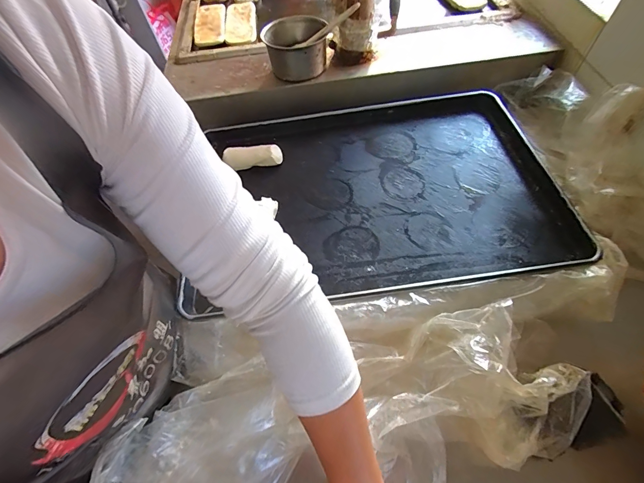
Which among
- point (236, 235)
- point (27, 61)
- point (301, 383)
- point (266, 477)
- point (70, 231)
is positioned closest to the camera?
point (27, 61)

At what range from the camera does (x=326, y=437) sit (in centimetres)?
30.8

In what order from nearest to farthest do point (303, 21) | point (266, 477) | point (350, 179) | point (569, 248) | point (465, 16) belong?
point (266, 477) < point (569, 248) < point (350, 179) < point (303, 21) < point (465, 16)

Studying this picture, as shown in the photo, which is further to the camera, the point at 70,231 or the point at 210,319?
the point at 210,319

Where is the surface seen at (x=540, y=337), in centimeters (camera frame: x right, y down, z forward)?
(28.6, 12.6, 43.1)

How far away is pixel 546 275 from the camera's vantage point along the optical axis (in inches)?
17.01

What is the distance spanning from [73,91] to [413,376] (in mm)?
417

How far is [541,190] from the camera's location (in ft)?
1.767

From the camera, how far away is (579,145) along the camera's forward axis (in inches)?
24.17

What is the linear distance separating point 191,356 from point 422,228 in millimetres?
385

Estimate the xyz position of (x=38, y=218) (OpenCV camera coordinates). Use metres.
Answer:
(-0.152, -0.012, 0.176)

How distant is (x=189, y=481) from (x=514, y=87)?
2.811ft

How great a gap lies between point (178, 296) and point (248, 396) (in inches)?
6.64

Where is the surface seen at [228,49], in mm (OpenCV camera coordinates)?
(-211, -434, 744)

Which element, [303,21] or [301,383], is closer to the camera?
[301,383]

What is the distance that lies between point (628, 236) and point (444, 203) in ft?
0.897

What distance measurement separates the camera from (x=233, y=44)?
754 millimetres

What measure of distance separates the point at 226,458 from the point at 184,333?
0.159 metres

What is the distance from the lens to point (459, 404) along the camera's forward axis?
1.276ft

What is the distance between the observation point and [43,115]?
0.169m

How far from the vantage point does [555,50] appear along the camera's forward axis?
0.666 meters

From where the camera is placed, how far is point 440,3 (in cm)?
81.8

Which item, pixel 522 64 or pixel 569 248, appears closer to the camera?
pixel 569 248
